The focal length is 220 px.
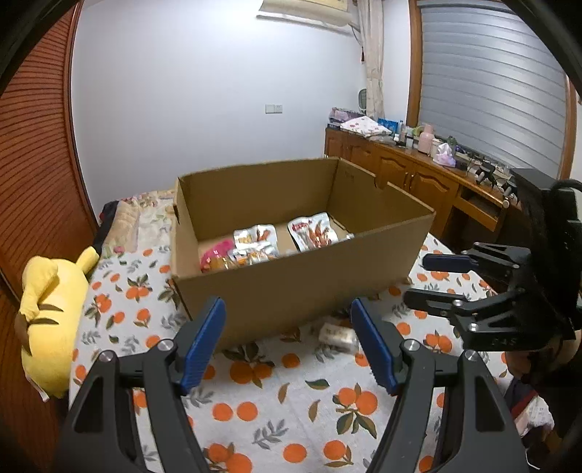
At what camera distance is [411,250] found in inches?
10.36

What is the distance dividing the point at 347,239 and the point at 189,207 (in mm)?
267

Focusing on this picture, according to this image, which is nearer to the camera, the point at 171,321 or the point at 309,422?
the point at 309,422

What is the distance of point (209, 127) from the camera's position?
1.694m

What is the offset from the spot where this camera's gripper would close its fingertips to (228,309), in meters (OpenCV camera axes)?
(-0.050, 0.023, 0.047)

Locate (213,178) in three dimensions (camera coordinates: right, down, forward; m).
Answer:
(-0.121, -0.101, 0.334)

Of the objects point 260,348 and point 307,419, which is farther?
point 260,348

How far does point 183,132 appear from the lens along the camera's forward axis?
1.615 m

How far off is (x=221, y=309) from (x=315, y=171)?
1.151ft

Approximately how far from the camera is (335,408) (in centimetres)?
16.8

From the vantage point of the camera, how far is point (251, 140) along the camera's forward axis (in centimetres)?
193.0

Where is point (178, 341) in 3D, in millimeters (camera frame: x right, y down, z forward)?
(-44, 40, 75)

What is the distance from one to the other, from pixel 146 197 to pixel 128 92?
1.089m

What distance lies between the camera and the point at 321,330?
0.758ft

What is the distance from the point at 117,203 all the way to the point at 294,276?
1121mm

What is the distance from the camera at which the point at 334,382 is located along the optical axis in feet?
0.629

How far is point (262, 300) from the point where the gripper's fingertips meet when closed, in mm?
62

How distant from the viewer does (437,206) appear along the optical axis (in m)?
1.192

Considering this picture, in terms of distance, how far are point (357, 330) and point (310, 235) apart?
0.272m

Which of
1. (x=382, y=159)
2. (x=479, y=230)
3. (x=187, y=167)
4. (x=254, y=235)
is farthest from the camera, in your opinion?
(x=187, y=167)

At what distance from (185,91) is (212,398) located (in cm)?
203.3

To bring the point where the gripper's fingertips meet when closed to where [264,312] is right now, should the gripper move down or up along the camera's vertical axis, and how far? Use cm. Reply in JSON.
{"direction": "down", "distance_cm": 3.1}

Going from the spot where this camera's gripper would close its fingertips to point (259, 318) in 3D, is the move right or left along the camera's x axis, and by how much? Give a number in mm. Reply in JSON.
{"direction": "left", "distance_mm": 28}

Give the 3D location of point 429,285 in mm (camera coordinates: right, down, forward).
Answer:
(228, 70, 304)

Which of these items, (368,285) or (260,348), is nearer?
(260,348)

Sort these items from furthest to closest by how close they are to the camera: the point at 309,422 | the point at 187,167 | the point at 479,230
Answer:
the point at 187,167, the point at 479,230, the point at 309,422

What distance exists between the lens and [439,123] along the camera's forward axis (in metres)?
1.335
